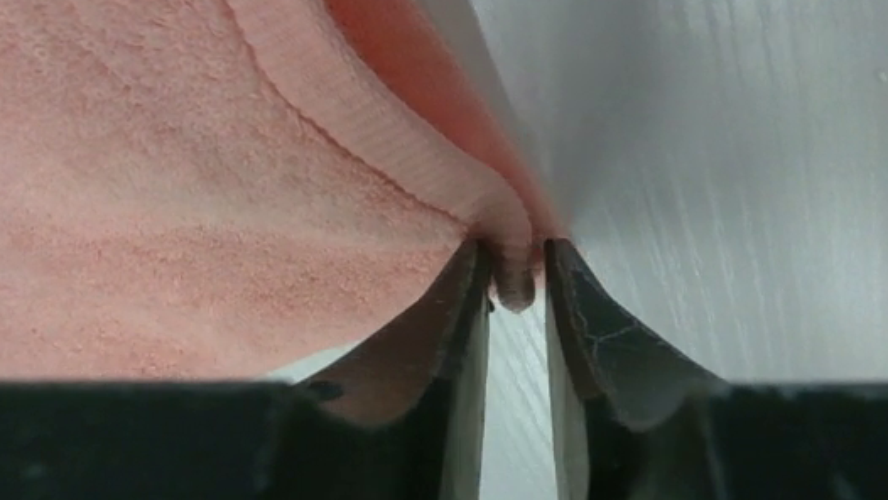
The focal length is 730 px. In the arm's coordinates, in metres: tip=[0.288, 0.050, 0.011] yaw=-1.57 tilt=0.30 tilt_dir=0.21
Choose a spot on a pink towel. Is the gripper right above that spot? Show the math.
Pink towel: at (166, 159)
Going straight down, the gripper lands at: (515, 251)
Offset right in the picture ~ -0.063 m
Offset up in the picture ~ 0.025 m
Picture right, in the arm's axes = (cos(yaw), sin(yaw)) = (cos(-1.57), sin(-1.57)) = (0.001, -1.000)
Picture up, in the arm's axes = (-sin(yaw), cos(yaw)) = (1.000, 0.001)
Move = offset right * picture right + offset up * picture up = -0.063 * (0.001, -1.000) + 0.025 * (1.000, 0.001) = (0.025, 0.063) m
Target = tip + move = (0.288, 0.050) + (0.025, 0.063) = (0.313, 0.113) m
Distance to move = sqrt(0.025**2 + 0.063**2) = 0.068 m
Lined up (within 0.02 m)? 0.068 >= 0.02, so no
